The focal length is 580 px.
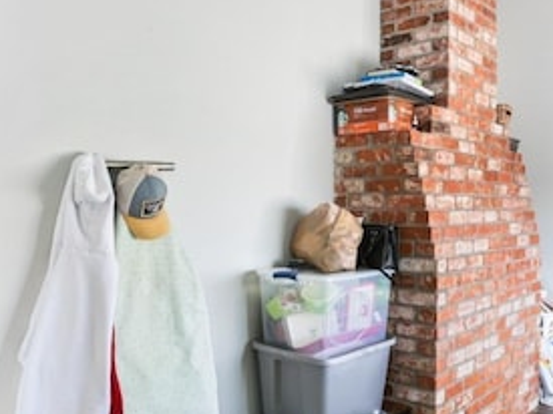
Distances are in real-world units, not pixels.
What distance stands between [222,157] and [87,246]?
0.81 metres

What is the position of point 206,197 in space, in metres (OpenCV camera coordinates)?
(-0.29, -0.03, 2.42)

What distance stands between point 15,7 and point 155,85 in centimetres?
55

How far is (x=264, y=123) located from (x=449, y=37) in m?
1.20

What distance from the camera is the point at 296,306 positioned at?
244cm

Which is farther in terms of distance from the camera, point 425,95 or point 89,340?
point 425,95

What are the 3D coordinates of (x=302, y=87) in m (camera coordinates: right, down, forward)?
(0.13, -0.59, 2.92)

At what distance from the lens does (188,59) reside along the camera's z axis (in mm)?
2365

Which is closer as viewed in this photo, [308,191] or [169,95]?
[169,95]

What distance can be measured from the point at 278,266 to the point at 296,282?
278 mm

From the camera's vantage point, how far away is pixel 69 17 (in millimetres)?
1991

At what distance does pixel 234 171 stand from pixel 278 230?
0.39 metres

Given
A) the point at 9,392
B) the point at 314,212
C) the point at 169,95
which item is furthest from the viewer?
the point at 314,212

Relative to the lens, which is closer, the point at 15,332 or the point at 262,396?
the point at 15,332

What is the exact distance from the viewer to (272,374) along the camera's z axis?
2540 millimetres

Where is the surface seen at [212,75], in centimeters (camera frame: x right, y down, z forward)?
(-27, -55, 246)

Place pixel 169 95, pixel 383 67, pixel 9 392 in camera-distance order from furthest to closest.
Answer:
pixel 383 67 > pixel 169 95 > pixel 9 392

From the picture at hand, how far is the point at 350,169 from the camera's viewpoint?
10.00ft

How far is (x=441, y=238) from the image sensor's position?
2.77 metres

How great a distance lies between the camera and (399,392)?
277 centimetres

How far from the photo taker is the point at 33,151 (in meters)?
1.88

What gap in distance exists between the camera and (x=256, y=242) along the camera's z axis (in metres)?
2.63

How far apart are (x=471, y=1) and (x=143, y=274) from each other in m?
2.51
